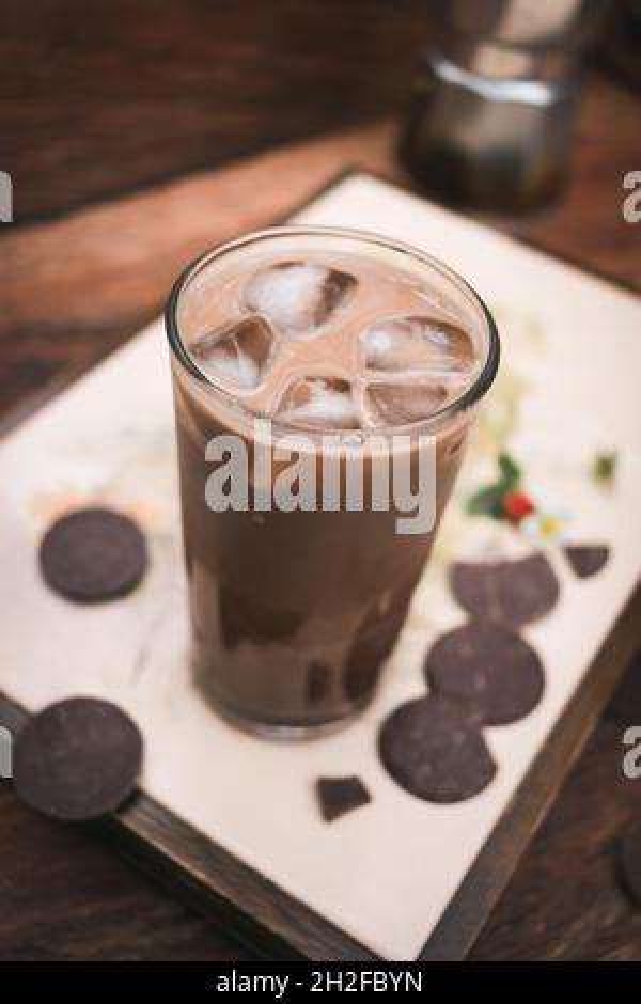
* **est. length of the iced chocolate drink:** 133 mm
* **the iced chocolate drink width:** 73 mm
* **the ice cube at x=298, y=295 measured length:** 29 mm
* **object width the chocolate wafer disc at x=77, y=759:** 37 mm
